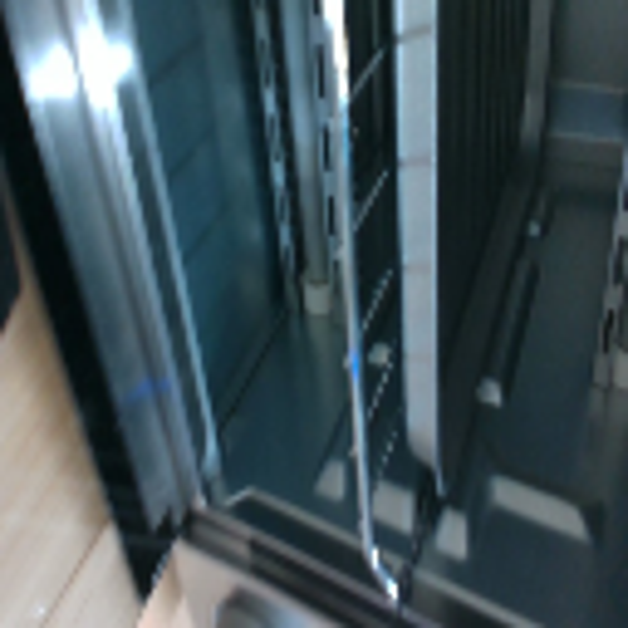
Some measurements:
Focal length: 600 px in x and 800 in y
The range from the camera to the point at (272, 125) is 10.3 inches.
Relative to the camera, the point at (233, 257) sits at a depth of 10.0 inches.
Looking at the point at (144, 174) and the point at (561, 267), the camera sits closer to the point at (144, 174).
